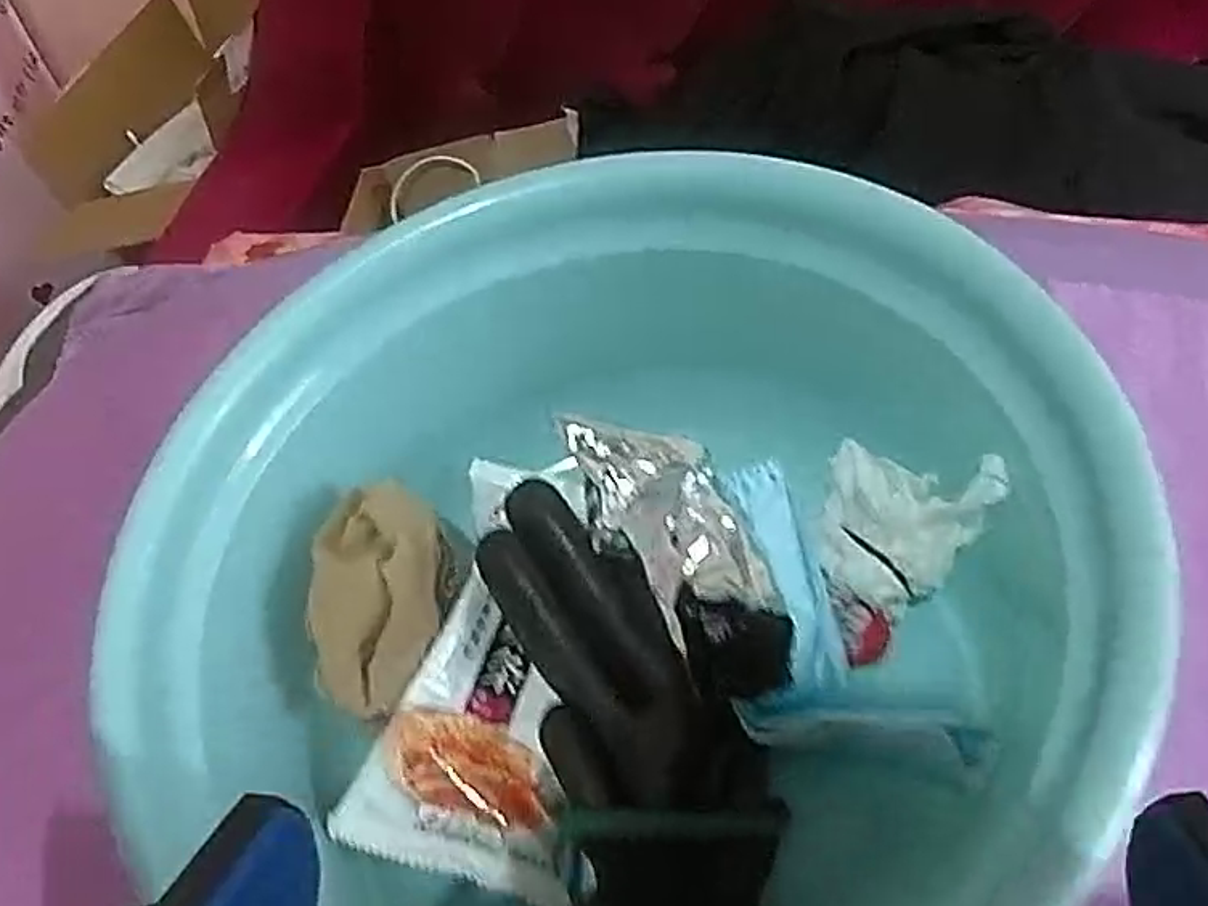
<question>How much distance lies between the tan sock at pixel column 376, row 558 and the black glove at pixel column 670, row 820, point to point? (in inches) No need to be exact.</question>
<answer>4 in.</answer>
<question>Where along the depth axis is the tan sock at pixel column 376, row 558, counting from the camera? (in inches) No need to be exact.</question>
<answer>10 in.</answer>
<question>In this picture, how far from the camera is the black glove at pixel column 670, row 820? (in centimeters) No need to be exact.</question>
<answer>23 cm.</answer>
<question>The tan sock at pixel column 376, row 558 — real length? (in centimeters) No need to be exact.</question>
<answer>7 cm.</answer>
